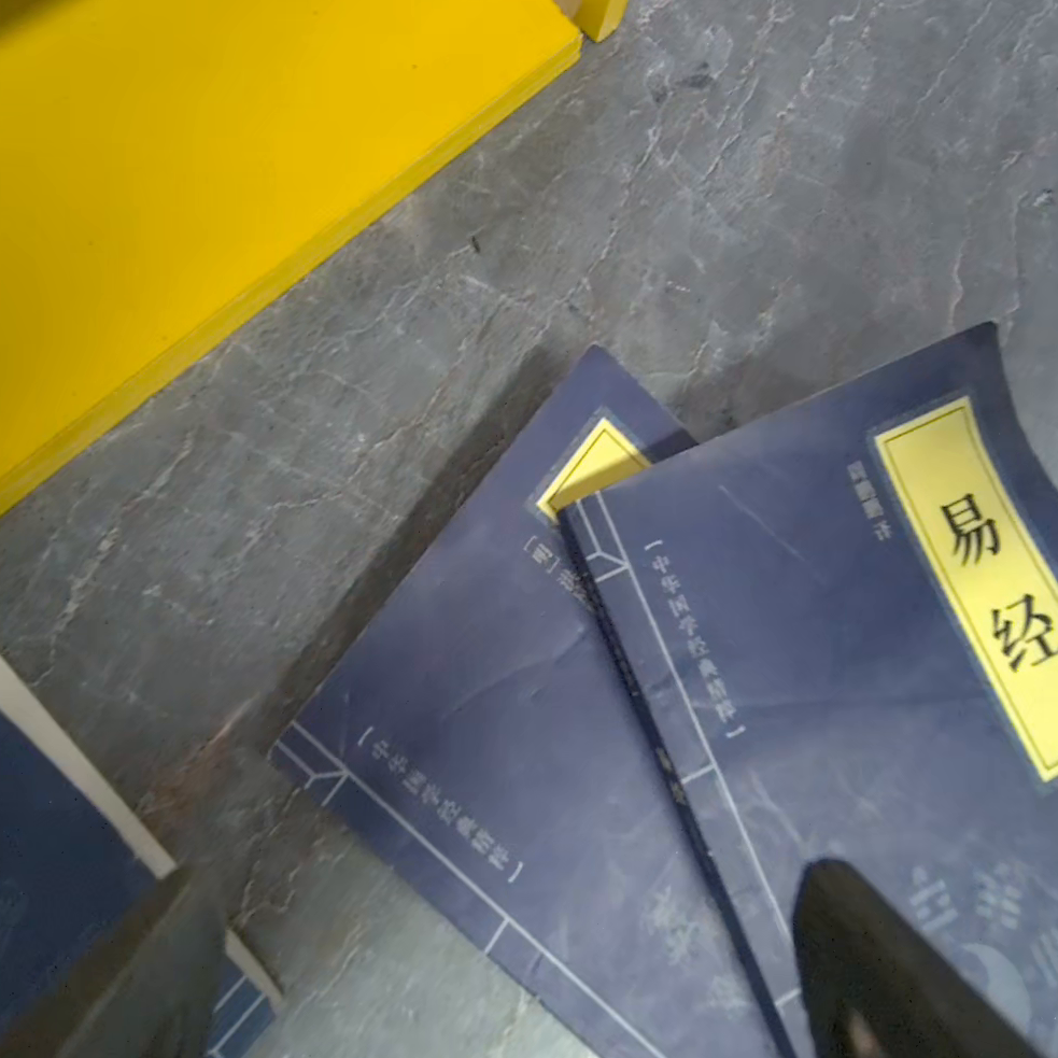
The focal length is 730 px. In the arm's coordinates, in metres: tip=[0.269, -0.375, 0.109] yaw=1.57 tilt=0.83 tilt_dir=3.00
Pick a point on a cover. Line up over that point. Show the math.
Cover: pixel (917, 703)
Spot straight below the gripper: (439, 851)
Error right in the picture ≈ 0.115 m
Error up in the picture ≈ 0.031 m
Picture right, in the arm's axes = (cos(yaw), sin(yaw)) = (cos(1.57), sin(1.57)) = (0.001, 1.000)
Picture up, in the arm's axes = (-sin(yaw), cos(yaw)) = (-1.000, 0.001)
Move = error right * picture right + error up * picture up = 0.115 * (0.001, 1.000) + 0.031 * (-1.000, 0.001) = (-0.031, 0.115) m
Goal = tip + move = (0.269, -0.375) + (-0.031, 0.115) = (0.238, -0.260) m
Distance to move = sqrt((-0.031)^2 + 0.115^2) = 0.119 m
Lined up before moving (within 0.02 m)? 0.119 >= 0.02, so no
